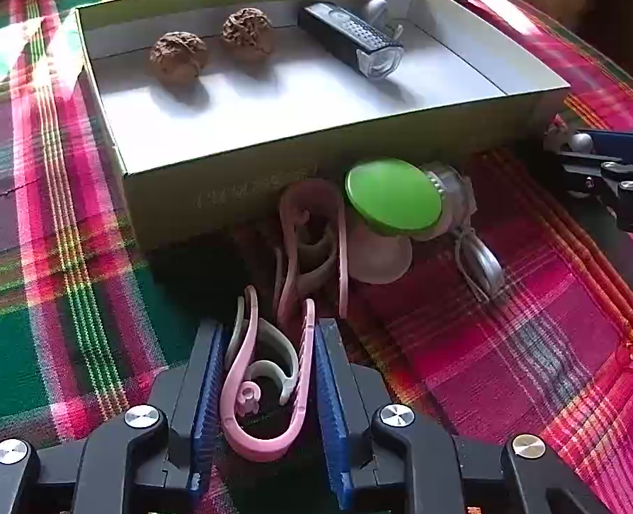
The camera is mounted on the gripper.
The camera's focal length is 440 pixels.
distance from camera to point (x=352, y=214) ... 14.2 centimetres
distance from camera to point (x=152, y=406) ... 7.8 centimetres
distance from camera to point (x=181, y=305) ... 13.4 centimetres
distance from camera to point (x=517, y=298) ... 15.9 centimetres
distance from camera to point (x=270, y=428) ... 11.7 centimetres
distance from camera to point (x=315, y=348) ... 11.1 centimetres
